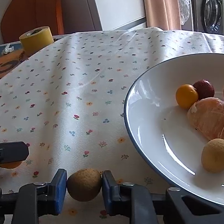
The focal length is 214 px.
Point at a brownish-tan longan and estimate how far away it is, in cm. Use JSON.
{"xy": [84, 185], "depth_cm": 12.4}
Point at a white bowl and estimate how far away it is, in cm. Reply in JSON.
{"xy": [148, 112], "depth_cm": 20.2}
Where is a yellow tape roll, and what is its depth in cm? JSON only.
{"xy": [35, 40], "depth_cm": 46.9}
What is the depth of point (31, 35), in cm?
47.2
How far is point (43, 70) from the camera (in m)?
0.39
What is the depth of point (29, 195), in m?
0.08
